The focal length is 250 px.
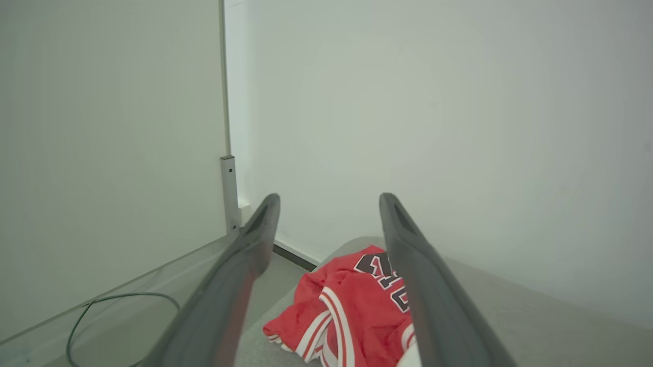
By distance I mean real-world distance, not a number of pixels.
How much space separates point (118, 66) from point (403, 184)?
0.725 meters

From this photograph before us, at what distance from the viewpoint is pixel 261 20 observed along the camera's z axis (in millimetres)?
745

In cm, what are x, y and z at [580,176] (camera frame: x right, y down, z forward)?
(47.0, -3.6, 44.3)

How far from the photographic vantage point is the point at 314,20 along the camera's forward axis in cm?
65.8

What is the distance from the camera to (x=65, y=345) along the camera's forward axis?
1.839 ft

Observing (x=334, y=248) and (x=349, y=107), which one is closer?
(x=349, y=107)

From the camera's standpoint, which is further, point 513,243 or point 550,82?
point 513,243

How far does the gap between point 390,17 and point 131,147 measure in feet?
2.300

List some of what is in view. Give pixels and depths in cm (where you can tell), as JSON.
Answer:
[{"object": "looped cable", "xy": [127, 294]}, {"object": "jersey", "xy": [352, 301], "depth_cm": 28.2}]

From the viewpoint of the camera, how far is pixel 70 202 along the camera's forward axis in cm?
52.7

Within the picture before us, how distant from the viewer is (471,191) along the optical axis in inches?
21.46

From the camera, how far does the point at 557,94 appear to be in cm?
44.1

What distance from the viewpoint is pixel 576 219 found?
457mm

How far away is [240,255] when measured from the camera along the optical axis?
74 mm

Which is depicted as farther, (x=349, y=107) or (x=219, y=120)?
(x=219, y=120)

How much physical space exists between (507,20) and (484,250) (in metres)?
0.473

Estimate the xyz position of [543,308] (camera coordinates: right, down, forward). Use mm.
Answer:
(320, 170, 356)
